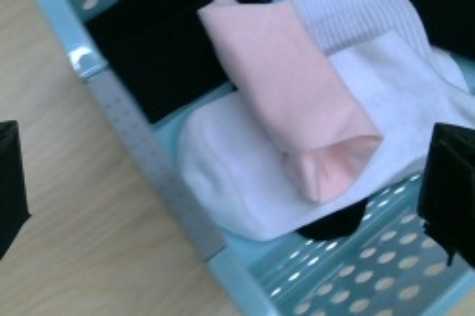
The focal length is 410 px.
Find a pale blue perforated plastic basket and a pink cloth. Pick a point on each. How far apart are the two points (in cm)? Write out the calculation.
Pale blue perforated plastic basket: pixel (368, 286), depth ≈ 18.5 cm
Pink cloth: pixel (310, 113), depth ≈ 19.9 cm
Gap in the image plane ≈ 8.2 cm
Depth gap = 19.9 - 18.5 = 1.4 cm
Total distance = √(gap in the image plane² + depth gap²) = √(8.2² + 1.4²) = 8.3 cm
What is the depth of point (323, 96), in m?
0.20
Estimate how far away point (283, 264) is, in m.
0.23
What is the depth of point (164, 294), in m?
0.22
